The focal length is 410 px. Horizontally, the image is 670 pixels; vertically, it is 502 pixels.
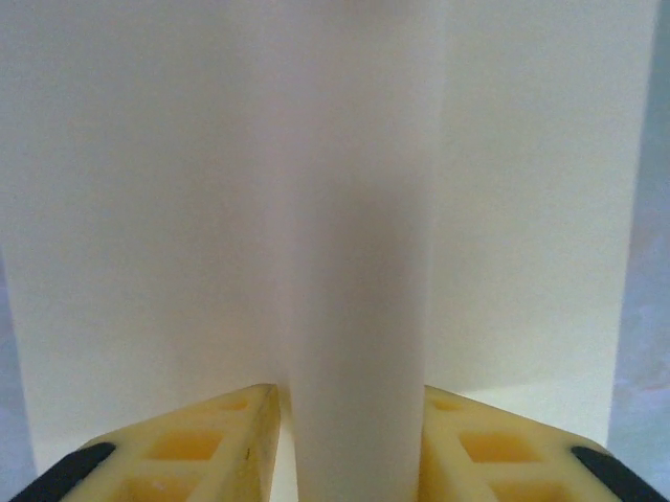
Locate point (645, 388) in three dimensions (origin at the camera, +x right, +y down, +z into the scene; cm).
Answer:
(7.8, 3.5, 10.3)

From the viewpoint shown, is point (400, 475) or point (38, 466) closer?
point (400, 475)

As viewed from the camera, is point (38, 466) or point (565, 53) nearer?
point (565, 53)

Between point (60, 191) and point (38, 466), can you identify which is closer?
point (60, 191)

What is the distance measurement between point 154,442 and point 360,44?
0.076 metres

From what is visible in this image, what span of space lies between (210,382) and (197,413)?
0.019 meters

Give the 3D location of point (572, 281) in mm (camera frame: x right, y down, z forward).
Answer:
(53, 7, 92)

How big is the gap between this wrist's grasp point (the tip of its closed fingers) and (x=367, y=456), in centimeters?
2.3

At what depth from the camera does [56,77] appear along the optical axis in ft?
0.231

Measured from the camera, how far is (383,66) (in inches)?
2.87

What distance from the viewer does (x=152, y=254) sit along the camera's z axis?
0.083 m

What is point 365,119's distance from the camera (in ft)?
0.248

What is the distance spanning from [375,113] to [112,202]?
53 millimetres

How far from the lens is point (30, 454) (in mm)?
96

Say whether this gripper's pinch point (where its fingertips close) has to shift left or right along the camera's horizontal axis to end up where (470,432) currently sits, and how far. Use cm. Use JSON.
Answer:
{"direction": "right", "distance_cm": 2.2}

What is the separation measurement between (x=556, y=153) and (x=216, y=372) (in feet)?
0.284

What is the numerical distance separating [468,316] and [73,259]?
0.084 metres

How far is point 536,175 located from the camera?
0.274 ft

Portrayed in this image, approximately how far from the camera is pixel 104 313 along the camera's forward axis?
0.087 meters

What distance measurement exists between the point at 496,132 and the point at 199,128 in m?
0.057

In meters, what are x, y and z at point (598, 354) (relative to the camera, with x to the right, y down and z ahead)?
(0.064, 0.025, 0.099)

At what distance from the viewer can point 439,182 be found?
0.270 ft

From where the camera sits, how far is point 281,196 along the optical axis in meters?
0.080

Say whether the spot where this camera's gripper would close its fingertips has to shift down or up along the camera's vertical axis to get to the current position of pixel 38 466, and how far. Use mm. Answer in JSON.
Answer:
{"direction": "down", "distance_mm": 22}

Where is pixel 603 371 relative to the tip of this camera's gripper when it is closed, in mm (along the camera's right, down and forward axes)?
(65, 0, 5)
